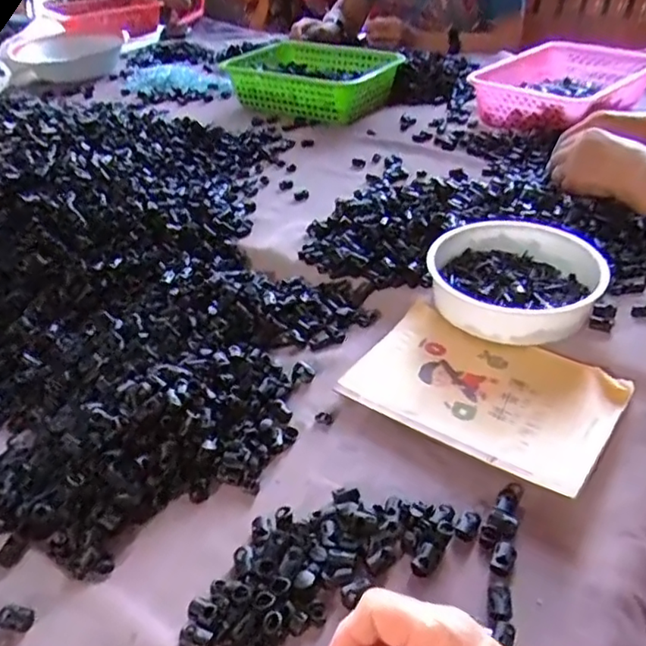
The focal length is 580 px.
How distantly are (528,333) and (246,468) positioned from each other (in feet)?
0.896

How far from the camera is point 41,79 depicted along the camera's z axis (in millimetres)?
1329

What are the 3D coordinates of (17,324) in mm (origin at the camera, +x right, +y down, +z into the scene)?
(-300, 1, 572)

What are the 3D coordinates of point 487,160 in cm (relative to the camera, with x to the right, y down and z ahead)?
(24.0, -23.8, 85.1)

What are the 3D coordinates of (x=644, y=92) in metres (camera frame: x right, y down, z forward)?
(0.590, -0.424, 1.071)

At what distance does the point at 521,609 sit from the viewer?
36.7cm

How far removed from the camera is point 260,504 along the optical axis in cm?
42.7

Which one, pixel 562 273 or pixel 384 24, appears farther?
pixel 384 24

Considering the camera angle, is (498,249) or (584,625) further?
(498,249)

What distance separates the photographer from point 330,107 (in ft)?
3.191

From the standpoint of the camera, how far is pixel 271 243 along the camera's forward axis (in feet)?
2.267

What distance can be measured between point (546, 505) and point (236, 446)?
0.764 feet

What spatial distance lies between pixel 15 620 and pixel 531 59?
4.194ft

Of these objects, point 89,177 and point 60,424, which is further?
point 89,177

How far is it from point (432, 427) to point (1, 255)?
18.22 inches

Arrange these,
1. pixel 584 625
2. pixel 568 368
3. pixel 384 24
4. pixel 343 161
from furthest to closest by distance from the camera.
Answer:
pixel 384 24, pixel 343 161, pixel 568 368, pixel 584 625

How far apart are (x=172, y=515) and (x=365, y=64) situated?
0.938 m

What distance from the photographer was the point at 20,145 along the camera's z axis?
2.216 feet

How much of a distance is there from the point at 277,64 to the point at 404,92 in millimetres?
306

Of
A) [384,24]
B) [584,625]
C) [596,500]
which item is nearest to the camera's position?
[584,625]

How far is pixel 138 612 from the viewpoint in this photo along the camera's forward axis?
1.210ft

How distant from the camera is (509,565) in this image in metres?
0.384

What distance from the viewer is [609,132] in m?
0.718
